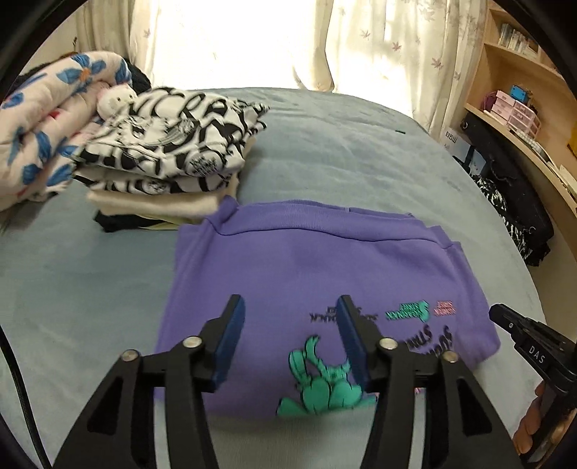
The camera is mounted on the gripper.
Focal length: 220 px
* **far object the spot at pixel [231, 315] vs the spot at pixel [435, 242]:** the spot at pixel [435, 242]
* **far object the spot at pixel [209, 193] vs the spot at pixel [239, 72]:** the spot at pixel [239, 72]
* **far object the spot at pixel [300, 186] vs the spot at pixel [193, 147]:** the spot at pixel [300, 186]
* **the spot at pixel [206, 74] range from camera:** 832 mm
